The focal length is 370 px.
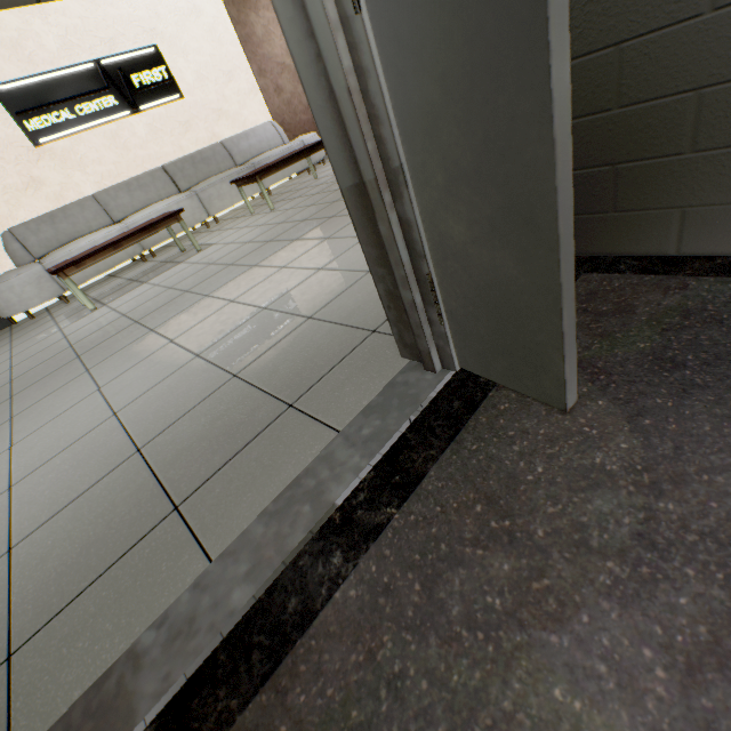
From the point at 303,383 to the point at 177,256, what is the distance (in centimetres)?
464

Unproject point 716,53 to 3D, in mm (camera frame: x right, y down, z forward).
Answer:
(932, -829, 970)

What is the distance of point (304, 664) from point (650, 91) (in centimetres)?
175

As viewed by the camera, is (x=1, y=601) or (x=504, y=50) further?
(x=1, y=601)

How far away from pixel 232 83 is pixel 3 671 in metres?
8.64

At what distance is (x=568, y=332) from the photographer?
0.82 metres

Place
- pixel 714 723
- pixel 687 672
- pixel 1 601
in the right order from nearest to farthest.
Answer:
1. pixel 714 723
2. pixel 687 672
3. pixel 1 601

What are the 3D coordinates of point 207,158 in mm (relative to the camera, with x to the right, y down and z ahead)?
(-2876, -3769, 6645)

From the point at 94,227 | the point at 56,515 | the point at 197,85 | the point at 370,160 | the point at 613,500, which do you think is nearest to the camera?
the point at 613,500

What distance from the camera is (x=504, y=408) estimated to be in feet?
3.41

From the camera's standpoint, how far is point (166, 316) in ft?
9.73

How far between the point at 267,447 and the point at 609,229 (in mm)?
1509

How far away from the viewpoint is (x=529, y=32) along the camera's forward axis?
53 cm

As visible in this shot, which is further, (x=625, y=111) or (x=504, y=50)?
(x=625, y=111)

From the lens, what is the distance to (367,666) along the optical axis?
680 mm

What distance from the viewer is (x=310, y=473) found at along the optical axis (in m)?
1.10

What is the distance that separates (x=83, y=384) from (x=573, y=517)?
2.82 metres

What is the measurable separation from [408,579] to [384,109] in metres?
1.02

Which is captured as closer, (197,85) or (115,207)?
(115,207)

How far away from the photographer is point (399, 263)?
3.42 ft

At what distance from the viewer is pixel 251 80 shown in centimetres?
709

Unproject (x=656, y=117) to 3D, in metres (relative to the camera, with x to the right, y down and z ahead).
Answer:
(0.89, -0.76, 1.12)

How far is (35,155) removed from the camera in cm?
533
